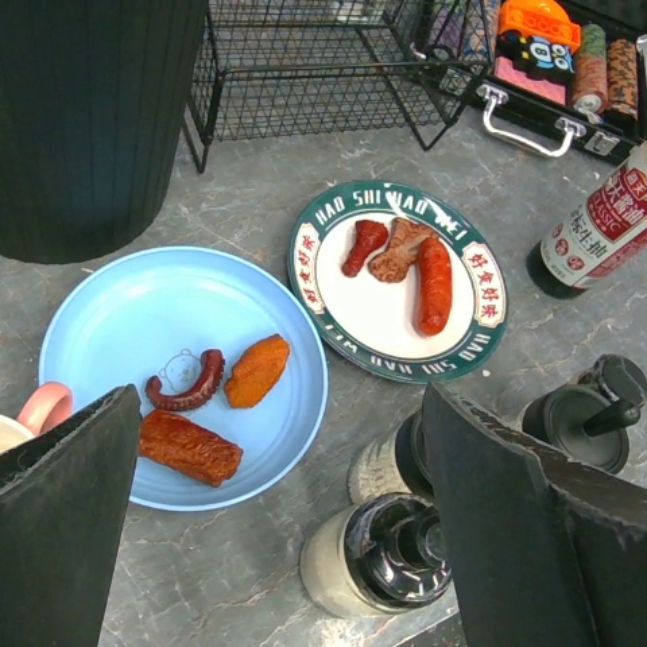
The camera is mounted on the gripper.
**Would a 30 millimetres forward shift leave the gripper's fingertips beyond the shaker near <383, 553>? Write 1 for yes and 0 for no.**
1

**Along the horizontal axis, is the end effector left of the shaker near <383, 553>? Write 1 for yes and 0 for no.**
1

